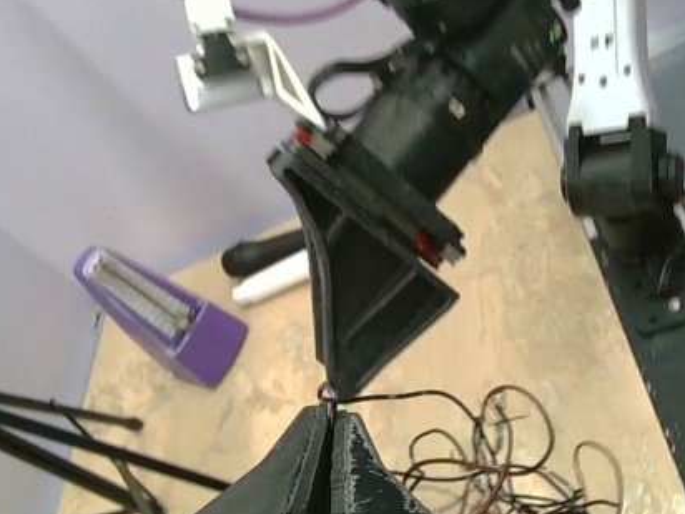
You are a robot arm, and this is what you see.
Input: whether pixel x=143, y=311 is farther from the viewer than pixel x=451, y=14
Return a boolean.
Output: true
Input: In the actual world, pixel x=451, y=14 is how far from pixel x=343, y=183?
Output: 8.3 centimetres
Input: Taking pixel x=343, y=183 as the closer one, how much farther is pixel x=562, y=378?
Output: 29.0 centimetres
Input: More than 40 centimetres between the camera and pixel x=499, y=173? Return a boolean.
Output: true
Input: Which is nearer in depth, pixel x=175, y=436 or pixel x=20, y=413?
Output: pixel x=20, y=413
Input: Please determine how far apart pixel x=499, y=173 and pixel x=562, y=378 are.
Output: 28.8 centimetres
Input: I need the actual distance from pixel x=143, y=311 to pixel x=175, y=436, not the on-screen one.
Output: 15.8 centimetres
